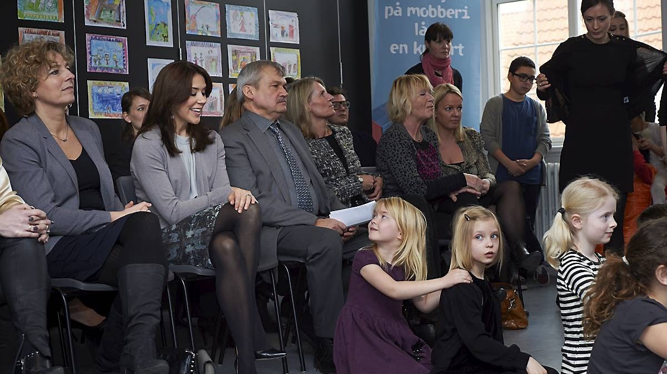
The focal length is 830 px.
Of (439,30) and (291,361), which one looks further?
(439,30)

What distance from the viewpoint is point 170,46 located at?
5855mm

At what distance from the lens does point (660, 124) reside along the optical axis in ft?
15.0

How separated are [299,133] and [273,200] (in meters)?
0.49

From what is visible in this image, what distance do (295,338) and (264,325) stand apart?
0.50 meters

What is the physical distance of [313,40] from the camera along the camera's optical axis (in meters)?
6.69

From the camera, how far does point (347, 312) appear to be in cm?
296

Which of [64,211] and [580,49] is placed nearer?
[64,211]

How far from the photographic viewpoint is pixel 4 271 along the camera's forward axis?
108 inches

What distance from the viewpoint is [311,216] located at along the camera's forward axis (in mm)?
3617

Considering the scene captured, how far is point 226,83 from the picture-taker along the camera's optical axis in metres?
6.20

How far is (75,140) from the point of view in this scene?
3.35 m

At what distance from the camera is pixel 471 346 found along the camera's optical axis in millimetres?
2484

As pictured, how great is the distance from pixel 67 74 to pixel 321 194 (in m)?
1.26

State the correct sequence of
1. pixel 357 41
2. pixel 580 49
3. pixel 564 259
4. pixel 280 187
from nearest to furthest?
pixel 564 259, pixel 280 187, pixel 580 49, pixel 357 41

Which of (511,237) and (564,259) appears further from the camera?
(511,237)

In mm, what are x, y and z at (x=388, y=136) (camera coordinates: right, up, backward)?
(292, 267, -4359)

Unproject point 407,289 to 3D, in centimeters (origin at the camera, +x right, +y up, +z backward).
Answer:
(25, -34, -274)

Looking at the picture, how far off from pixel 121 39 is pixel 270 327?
2.46 m

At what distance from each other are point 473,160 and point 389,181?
2.34 feet

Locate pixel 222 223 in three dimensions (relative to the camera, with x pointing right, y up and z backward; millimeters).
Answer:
(-431, -141, -3209)

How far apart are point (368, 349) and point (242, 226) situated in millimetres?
717

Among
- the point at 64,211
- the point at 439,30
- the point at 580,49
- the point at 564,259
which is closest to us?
the point at 564,259
